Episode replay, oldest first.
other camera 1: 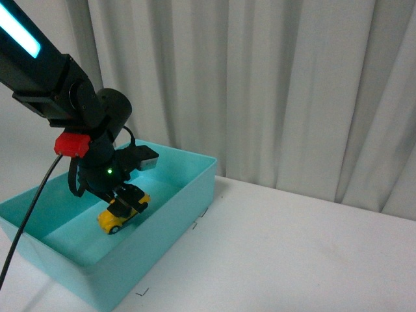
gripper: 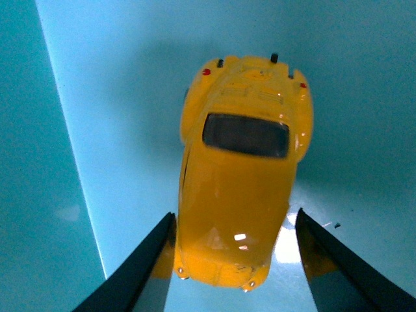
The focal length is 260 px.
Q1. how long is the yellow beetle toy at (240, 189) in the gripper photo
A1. 90 millimeters.

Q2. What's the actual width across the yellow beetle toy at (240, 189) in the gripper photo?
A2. 37 millimeters.

